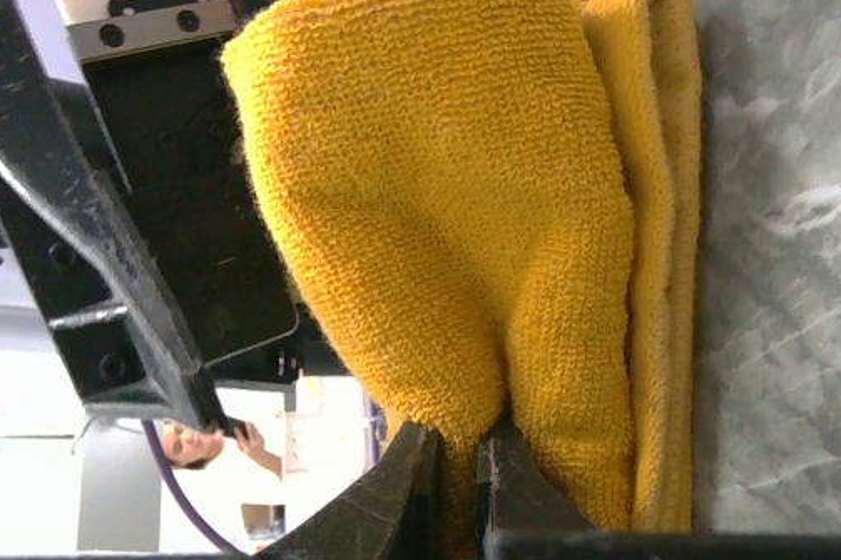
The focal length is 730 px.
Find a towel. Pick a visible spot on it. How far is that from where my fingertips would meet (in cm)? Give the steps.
Where the fingertips would meet: at (471, 427), depth ≈ 14.9 cm
Towel: at (463, 92), depth ≈ 11.4 cm
Ahead = object depth - fingertip depth = 11.4 - 14.9 = -3.5 cm
Right of the fingertips ≈ 0.0 cm
Down from the fingertips ≈ -5.7 cm
Distance = √(ahead² + right² + down²) = √((-3.5)² + 0.0² + (-5.7)²) = 6.7 cm
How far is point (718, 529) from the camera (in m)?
0.130
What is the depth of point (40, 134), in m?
0.158
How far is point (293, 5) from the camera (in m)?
0.109
